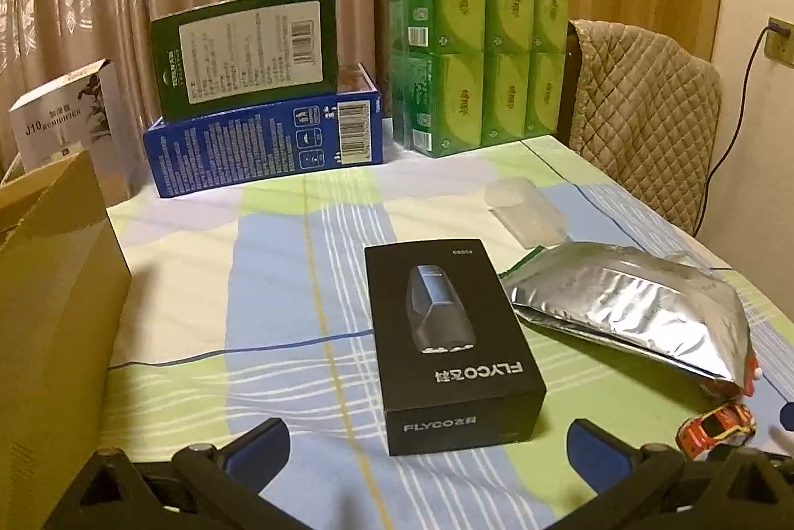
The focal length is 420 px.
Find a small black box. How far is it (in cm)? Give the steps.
Position in the image: (458, 371)
Edges: (376, 353), (522, 333)
Apparent span = √((522 - 376)² + (353 - 333)²) = 147 px
Physical span ≈ 7.7 cm
Distance = focal length × physical span / apparent span = 420 × 7.7 / 147 = 22.0 cm
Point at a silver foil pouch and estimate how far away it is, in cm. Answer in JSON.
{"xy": [631, 300], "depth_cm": 24.3}
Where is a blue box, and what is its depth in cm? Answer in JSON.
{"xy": [326, 131], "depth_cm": 42.9}
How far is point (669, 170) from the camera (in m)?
0.725
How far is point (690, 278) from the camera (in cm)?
23.7
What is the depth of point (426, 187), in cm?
43.0
